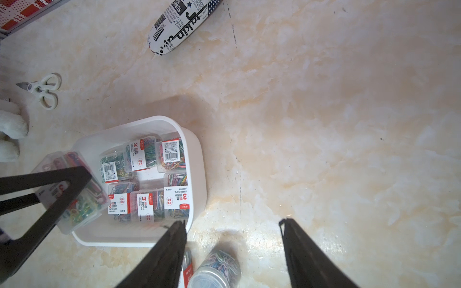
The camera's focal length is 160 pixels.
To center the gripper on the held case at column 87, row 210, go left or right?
left

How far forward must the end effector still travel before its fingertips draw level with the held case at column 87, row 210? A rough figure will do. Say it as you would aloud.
six centimetres

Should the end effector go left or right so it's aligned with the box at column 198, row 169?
left

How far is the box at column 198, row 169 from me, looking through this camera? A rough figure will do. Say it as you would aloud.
twenty-four centimetres

